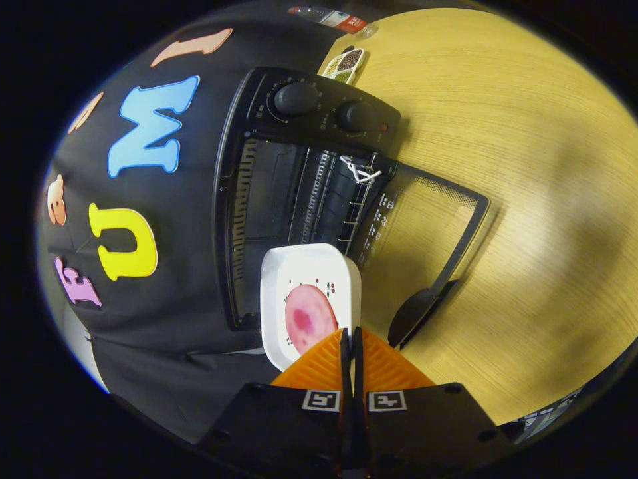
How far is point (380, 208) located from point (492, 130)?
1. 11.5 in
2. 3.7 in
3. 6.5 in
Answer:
3
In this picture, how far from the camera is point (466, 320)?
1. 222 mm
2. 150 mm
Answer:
2
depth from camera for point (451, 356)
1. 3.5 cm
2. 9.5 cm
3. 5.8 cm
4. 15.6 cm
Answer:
4
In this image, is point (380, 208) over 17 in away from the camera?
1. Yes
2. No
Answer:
2
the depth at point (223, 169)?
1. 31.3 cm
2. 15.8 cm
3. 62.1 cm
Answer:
2
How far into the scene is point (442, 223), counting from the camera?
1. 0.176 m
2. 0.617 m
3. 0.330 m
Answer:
1
